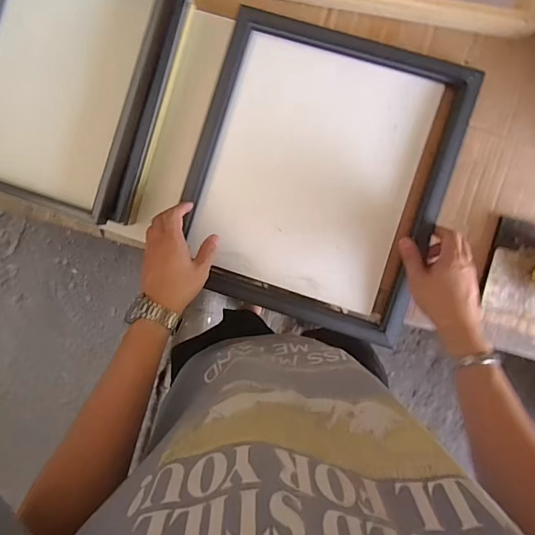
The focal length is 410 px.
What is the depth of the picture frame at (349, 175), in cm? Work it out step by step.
Edge pixels: (362, 37), (278, 313)
Physical span ~ 40.6 cm
Apparent span = sqrt((362 - 278)**2 + (313 - 37)**2) = 288 px
Distance from the camera = focal length * physical span / apparent span = 410 * 40.6 / 288 = 57.8 cm
